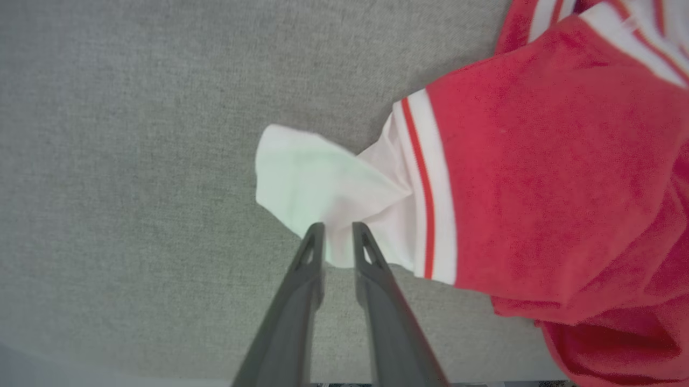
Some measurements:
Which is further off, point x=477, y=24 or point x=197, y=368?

point x=197, y=368

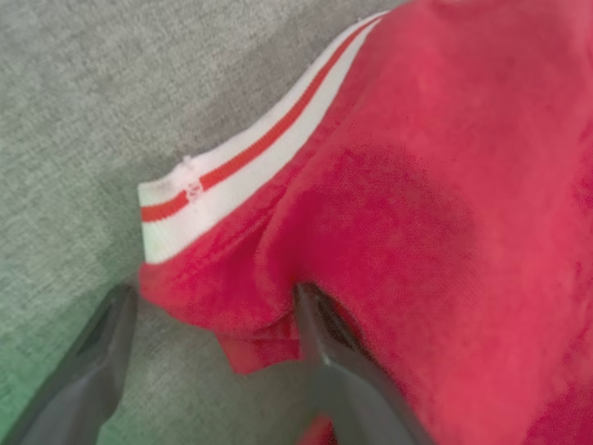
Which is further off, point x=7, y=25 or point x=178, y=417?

point x=178, y=417

